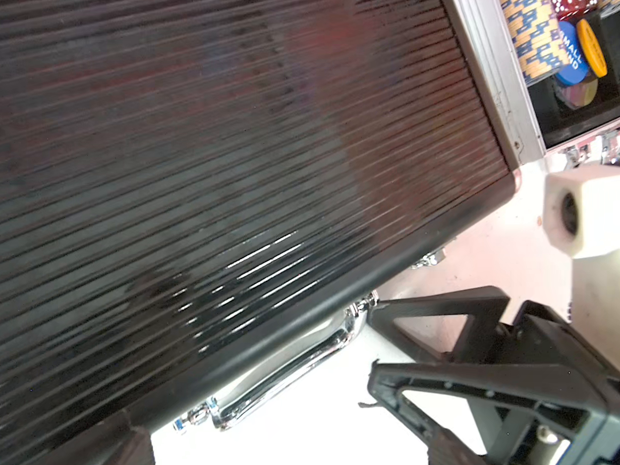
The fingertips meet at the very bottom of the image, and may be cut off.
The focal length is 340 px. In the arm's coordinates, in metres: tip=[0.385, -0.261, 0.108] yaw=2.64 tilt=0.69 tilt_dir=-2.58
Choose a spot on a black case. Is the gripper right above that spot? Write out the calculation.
Black case: at (166, 173)
Going straight down, the gripper lands at: (252, 418)
Gap right in the picture ≈ -0.033 m
Gap up in the picture ≈ 0.083 m
Picture right, in the arm's axes = (cos(yaw), sin(yaw)) = (cos(2.64), sin(2.64)) = (-0.877, 0.481)
Picture up, in the arm's axes = (-sin(yaw), cos(yaw)) = (-0.481, -0.877)
Move = gap right * picture right + gap up * picture up = -0.033 * (-0.877, 0.481) + 0.083 * (-0.481, -0.877) = (-0.011, -0.089) m
Target = tip + move = (0.385, -0.261) + (-0.011, -0.089) = (0.374, -0.350) m
Length of the move = sqrt((-0.011)^2 + (-0.089)^2) = 0.090 m
Lined up (within 0.02 m)? 0.090 >= 0.02, so no
